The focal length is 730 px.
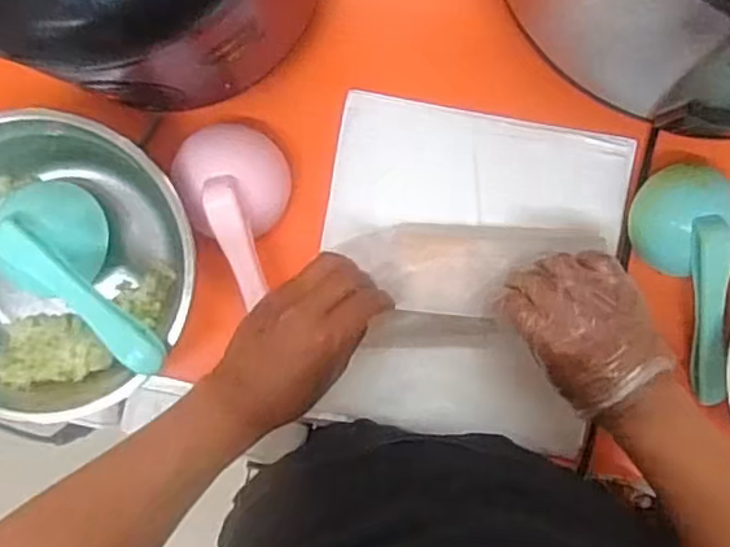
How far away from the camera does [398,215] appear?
63.0 centimetres

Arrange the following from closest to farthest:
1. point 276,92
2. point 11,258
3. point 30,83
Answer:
point 11,258 → point 276,92 → point 30,83

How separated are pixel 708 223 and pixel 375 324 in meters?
0.280

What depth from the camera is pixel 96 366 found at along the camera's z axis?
63.0 cm

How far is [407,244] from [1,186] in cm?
34.1

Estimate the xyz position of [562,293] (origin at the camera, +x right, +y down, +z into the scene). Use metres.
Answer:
(0.144, 0.015, 0.519)

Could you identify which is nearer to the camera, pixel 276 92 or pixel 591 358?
pixel 591 358

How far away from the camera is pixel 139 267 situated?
0.652 metres

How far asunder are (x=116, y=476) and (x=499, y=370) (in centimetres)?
31.3

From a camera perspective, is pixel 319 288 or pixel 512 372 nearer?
pixel 319 288

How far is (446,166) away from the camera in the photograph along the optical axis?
0.623 metres

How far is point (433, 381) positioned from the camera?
0.629m

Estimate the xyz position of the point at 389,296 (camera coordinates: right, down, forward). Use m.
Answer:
(0.020, 0.017, 0.574)

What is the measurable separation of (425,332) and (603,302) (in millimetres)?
162

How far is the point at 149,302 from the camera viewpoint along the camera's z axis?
64.7 cm

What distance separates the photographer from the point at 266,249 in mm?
644

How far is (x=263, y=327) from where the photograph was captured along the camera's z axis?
1.731ft

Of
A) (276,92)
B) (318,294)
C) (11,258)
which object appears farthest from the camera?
(276,92)

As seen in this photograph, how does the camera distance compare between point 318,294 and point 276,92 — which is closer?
point 318,294

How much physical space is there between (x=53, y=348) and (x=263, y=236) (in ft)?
0.637

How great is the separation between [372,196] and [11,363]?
0.322m

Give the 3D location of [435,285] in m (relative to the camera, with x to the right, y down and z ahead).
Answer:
(0.057, 0.010, 0.585)

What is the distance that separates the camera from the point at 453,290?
1.921ft
